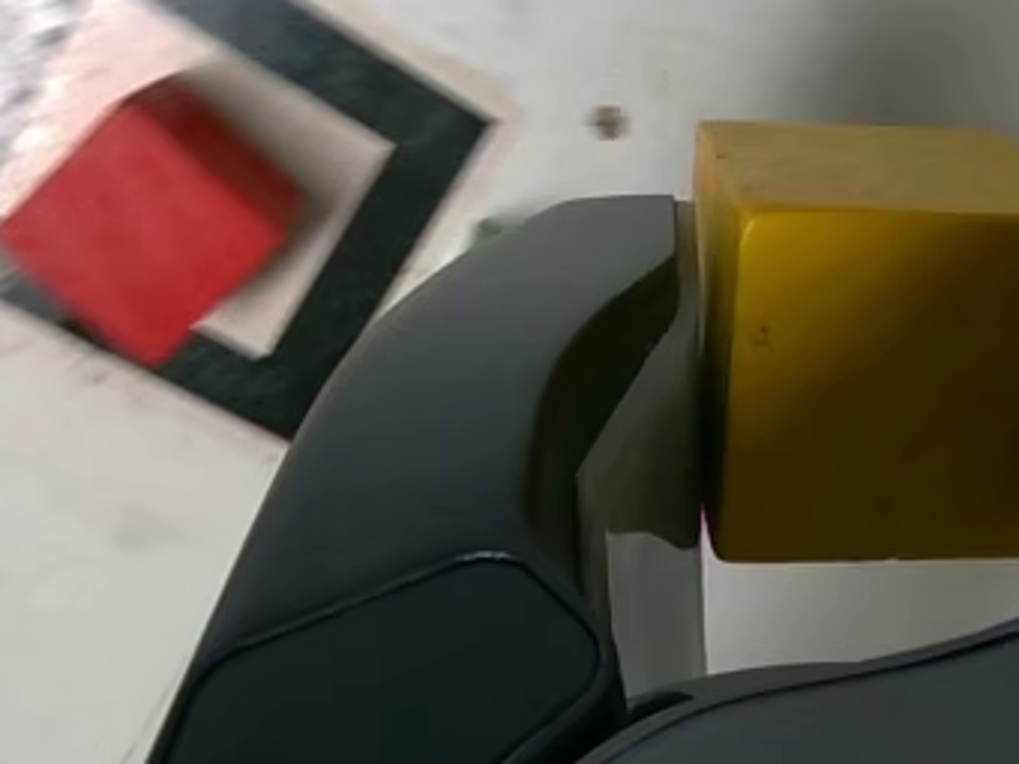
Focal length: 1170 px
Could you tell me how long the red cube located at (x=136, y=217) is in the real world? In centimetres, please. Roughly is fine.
6 cm
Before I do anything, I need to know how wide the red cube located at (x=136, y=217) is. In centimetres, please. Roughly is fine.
4 cm
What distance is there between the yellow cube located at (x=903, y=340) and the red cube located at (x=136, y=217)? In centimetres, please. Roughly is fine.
19 cm
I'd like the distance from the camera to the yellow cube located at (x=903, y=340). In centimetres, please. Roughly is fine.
10 cm
